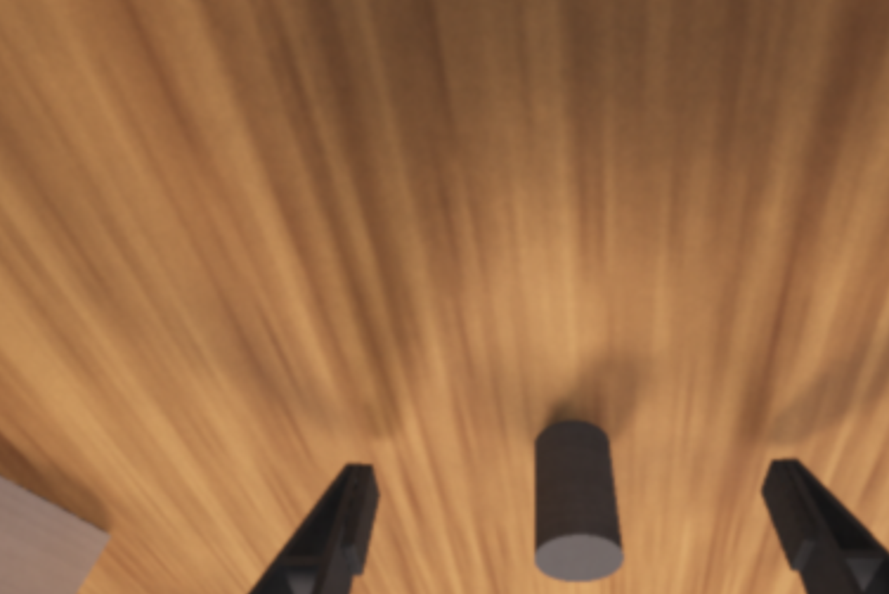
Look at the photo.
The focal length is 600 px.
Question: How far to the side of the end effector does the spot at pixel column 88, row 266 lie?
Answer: Roughly 8.7 centimeters left.

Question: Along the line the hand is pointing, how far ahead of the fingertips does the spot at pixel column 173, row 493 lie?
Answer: 1.1 centimeters in the pointing direction.

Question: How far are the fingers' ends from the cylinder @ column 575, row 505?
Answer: It's 1.5 centimeters.

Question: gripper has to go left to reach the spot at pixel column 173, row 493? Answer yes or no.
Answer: yes

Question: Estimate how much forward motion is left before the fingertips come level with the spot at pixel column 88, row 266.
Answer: 0.9 centimeters or so.

